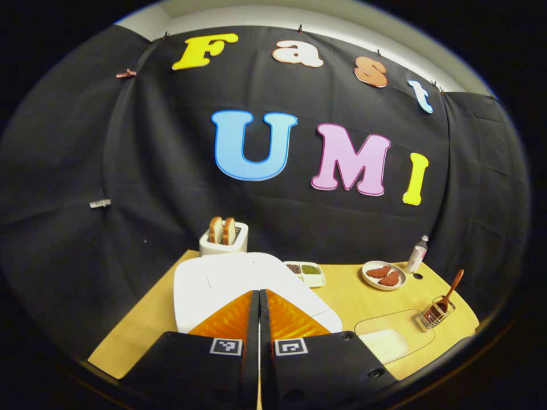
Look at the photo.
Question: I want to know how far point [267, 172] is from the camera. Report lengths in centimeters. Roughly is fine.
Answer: About 68cm from the camera.

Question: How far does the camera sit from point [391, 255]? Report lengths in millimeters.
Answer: Close to 762mm.

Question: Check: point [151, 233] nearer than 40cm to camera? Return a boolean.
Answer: false

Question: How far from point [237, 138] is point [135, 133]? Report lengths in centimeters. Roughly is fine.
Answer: 46cm or so.

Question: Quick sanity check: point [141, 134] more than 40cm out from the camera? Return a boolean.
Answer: true

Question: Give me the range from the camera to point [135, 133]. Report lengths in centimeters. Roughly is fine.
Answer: Around 56cm.

